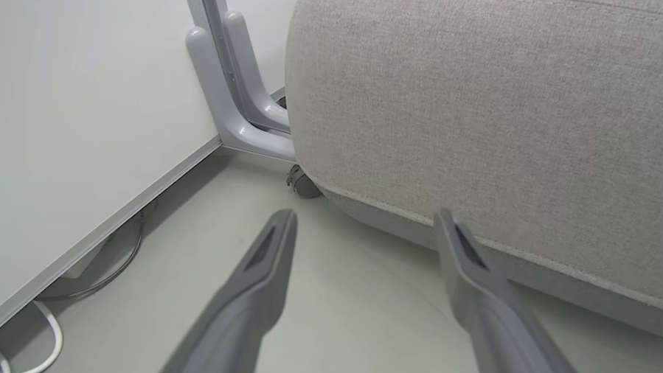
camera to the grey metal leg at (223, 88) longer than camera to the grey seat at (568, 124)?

yes

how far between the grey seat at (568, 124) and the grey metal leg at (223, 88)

50.1 cm

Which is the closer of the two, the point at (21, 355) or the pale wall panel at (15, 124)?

the pale wall panel at (15, 124)

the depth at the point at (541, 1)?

22.7 cm

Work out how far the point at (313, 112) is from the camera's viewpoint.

37.8 cm

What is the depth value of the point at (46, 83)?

39.5 cm

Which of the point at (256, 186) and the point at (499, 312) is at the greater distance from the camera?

the point at (256, 186)

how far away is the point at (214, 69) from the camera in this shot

57.1 cm

